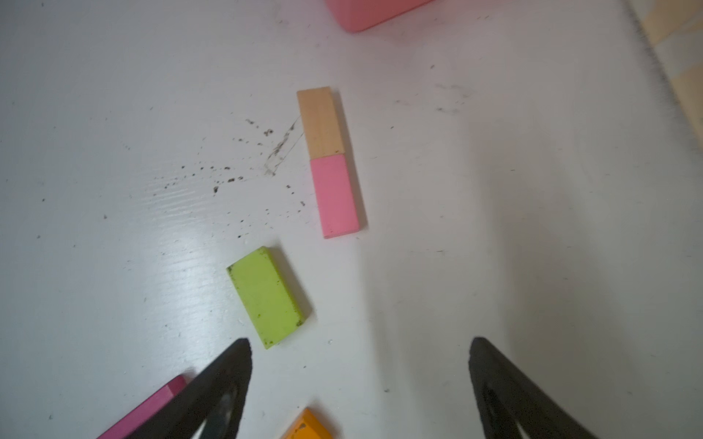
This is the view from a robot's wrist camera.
Relative to the hand, does the lime green block fall on the left or right? left
gripper pushed 5 centimeters where it points... still short of the lime green block? True or false? True
